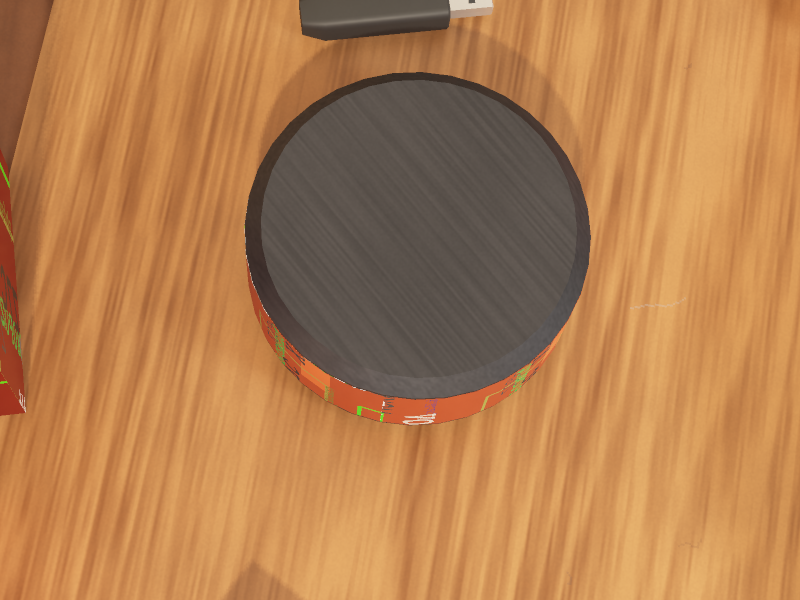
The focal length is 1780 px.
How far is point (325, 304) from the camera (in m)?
0.425
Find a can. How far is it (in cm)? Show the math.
Position in the image: (415, 247)
Edges: (335, 404), (488, 89)
Apparent span = sqrt((488 - 335)**2 + (404 - 89)**2) = 350 px
Physical span ~ 8.7 cm
Depth = focal length * physical span / apparent span = 1780 * 8.7 / 350 = 44.2 cm
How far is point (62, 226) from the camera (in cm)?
46.4
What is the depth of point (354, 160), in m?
0.436
